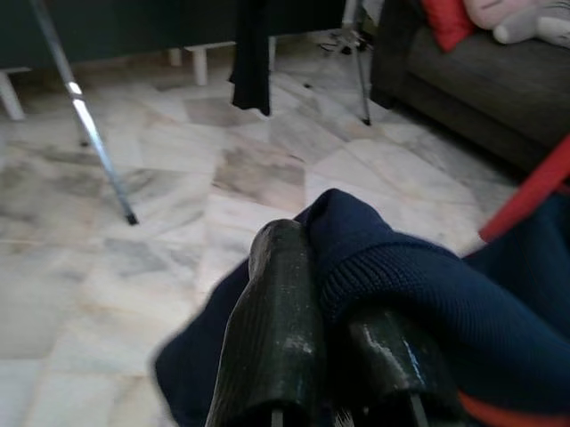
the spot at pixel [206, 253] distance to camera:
94 cm
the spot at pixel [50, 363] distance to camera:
72 cm
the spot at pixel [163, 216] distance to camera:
101 cm
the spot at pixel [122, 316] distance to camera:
80 cm
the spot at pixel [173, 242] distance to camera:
95 cm
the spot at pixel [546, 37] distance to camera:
122 cm
